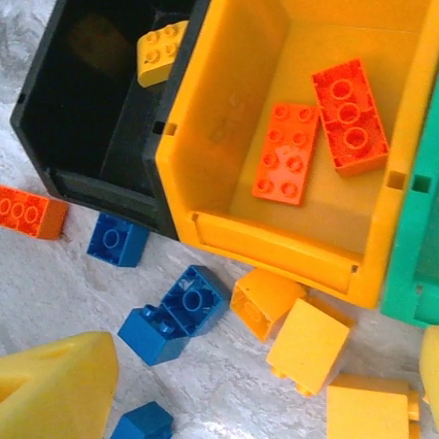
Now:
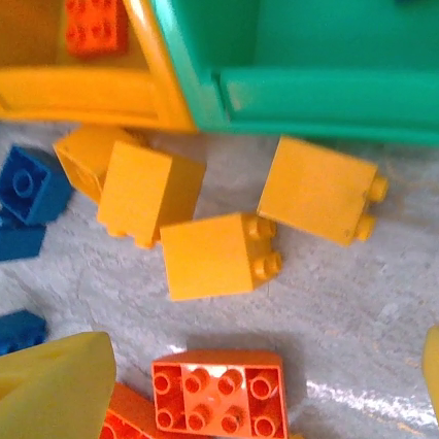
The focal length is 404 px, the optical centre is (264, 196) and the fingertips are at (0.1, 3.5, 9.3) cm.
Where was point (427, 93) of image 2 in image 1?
out of view
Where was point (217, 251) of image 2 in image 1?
[379, 420]
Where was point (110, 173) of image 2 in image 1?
[288, 324]
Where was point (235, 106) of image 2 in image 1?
[424, 310]
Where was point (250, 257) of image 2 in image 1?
[410, 435]
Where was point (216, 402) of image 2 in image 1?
out of view
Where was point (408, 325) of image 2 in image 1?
out of view
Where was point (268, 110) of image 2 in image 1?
out of view
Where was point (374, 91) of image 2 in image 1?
out of view
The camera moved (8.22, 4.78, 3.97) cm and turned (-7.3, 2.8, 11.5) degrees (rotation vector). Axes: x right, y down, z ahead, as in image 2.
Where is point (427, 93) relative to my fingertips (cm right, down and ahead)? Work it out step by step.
Match in image 1: out of view, so can't triangulate
Depth by eye: about 12.8 cm
Right of the camera = (x - centre x) * depth / focal length = (427 - 264) * 12.8 / 404 = 5.2 cm
Down from the camera = (y - centre y) * depth / focal length = (93 - 196) * 12.8 / 404 = -3.3 cm
Offset = (right, down, depth) - fingertips = (5.2, -3.3, 12.8) - (0.1, 3.5, 9.3) = (5.1, -6.8, 3.5) cm
Between the fingers? no
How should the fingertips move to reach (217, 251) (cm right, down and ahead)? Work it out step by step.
Match in image 1: (379, 420)
Lens distortion: small
Without the rotation = (379, 420) rotated by (7.3, -2.8, -11.5) degrees = (387, 332)
Parallax in x = 387 - 217 = 170 px
Pixels from centre = 387 - 264 = 123 px
Depth = (focal length * move right - pixels from centre * move ahead) / parallax = (404 * 8.22 - 123 * 3.97) / 170 = (3320.88 - 488.31) / 170 = 2832.57 / 170 = 16.7 cm
Right of the camera = (x - centre x) * depth / focal length = (217 - 264) * 16.7 / 404 = -1.9 cm
Down from the camera = (y - centre y) * depth / focal length = (251 - 196) * 16.7 / 404 = 2.3 cm
Offset = (right, down, depth) - fingertips = (-1.9, 2.3, 16.7) - (0.1, 3.5, 9.3) = (-2.0, -1.2, 7.4) cm
Between the fingers? no
